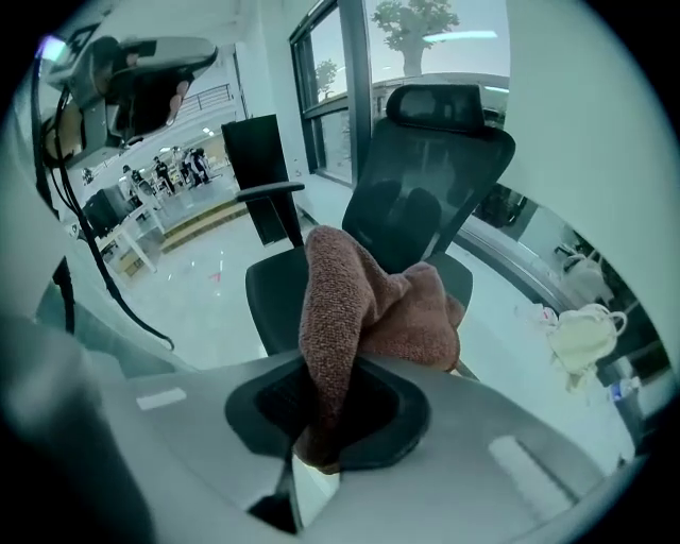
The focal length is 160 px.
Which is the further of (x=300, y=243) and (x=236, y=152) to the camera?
(x=236, y=152)

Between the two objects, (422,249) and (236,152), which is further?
(236,152)

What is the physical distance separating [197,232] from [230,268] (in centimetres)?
126.1

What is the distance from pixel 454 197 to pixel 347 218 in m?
0.422

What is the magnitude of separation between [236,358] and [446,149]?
54.58 inches

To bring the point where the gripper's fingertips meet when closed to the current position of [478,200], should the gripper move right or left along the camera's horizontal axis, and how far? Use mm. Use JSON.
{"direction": "right", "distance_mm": 395}

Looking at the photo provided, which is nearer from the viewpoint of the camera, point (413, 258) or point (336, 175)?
point (413, 258)

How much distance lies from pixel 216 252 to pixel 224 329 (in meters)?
1.032

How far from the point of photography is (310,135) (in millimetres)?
1463

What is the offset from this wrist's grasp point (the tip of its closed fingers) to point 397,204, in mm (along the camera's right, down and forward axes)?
(218, -272, 408)

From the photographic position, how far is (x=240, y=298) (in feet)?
3.611

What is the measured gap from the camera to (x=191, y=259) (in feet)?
4.928

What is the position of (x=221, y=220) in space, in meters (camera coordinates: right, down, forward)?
(-1.663, -0.683, 1.972)

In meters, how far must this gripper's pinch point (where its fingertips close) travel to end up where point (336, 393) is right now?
0.036

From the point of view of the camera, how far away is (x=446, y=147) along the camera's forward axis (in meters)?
0.369

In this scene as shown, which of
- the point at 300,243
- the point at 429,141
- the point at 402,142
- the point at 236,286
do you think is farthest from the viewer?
the point at 236,286

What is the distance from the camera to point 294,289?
20.46 inches

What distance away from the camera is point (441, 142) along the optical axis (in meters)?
0.377

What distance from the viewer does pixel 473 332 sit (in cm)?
42.4

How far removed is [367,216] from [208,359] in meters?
1.244

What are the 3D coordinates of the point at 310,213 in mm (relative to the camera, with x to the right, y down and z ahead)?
(-270, -565, 1591)

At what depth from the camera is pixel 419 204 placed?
18.24 inches

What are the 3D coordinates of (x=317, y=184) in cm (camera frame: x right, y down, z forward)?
(-19.5, -81.9, 146.3)

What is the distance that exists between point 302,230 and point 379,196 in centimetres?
120.2

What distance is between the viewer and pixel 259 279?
1.779 feet

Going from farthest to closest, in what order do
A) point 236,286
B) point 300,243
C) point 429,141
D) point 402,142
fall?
point 236,286, point 300,243, point 402,142, point 429,141

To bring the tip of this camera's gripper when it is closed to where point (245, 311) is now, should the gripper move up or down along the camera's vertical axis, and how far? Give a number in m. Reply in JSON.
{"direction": "down", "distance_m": 0.256}
